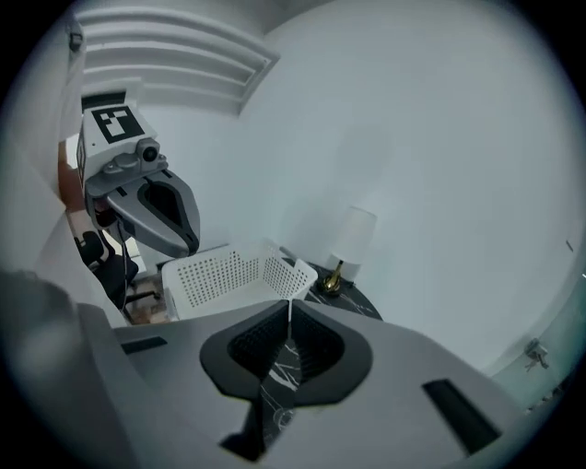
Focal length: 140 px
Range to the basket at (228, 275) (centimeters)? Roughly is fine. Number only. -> 46
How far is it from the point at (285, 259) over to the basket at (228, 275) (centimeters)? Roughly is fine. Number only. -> 21
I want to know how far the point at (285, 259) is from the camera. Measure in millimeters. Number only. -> 485
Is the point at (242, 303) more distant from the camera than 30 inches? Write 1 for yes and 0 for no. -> 0
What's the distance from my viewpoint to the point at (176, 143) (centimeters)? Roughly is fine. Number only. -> 83
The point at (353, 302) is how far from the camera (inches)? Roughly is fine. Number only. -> 22
